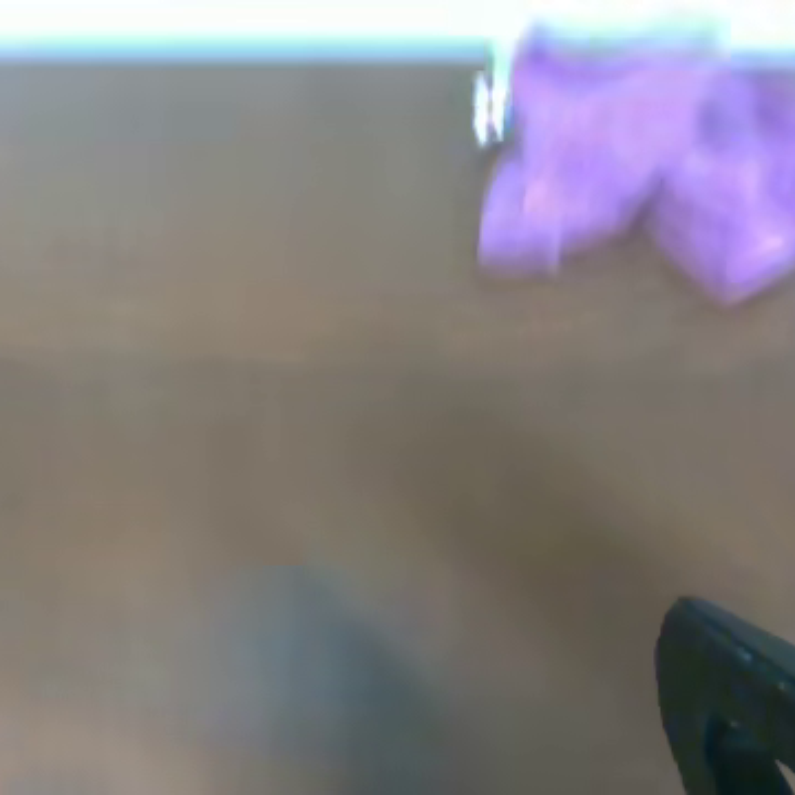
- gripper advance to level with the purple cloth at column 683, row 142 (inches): 13.3
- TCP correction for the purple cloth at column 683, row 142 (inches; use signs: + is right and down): [8.1, -1.4]
